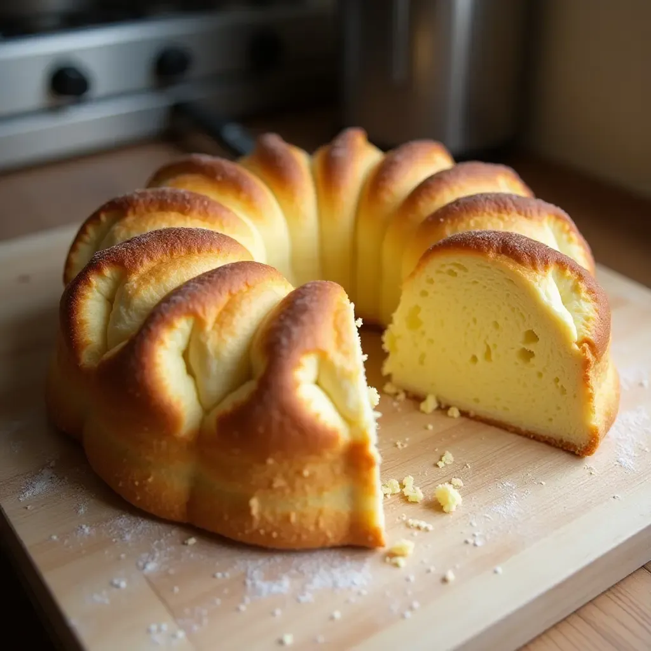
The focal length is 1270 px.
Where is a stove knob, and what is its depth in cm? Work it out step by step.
Location: (265, 51)
Edge pixels: (260, 72), (269, 30)
Apparent size = sqrt((269 - 260)^2 + (72 - 30)^2) = 43 px
Real size ≈ 3.5 cm
Depth = focal length * real size / apparent size = 1270 * 3.5 / 43 = 103.4 cm
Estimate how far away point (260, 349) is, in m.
0.580
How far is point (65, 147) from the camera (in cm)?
97.3
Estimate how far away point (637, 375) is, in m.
0.691
